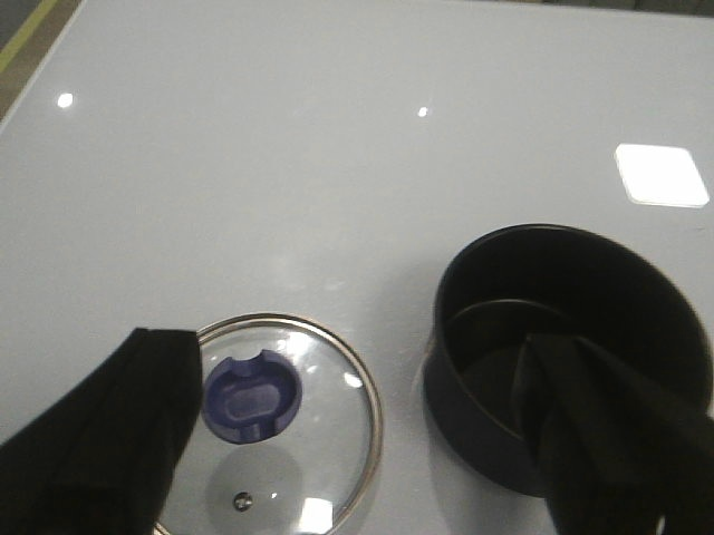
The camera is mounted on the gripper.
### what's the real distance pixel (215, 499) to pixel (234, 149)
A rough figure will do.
approximately 0.33 m

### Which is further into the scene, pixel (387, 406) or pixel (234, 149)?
pixel (234, 149)

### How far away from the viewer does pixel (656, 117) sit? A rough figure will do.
approximately 0.62 m

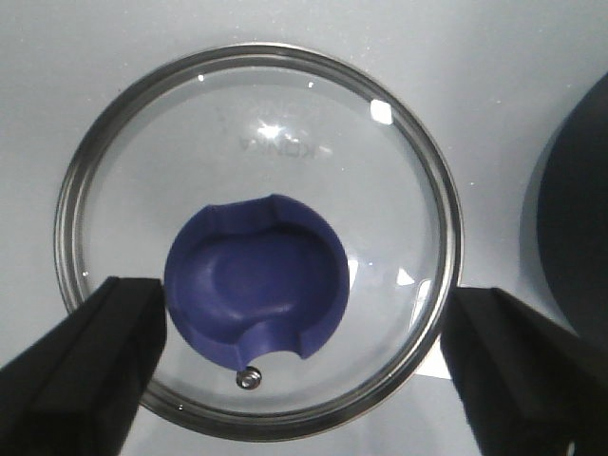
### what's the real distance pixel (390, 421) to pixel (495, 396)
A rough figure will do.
approximately 0.16 m

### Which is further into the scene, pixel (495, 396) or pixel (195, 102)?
pixel (195, 102)

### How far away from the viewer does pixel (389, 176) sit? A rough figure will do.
approximately 0.21 m

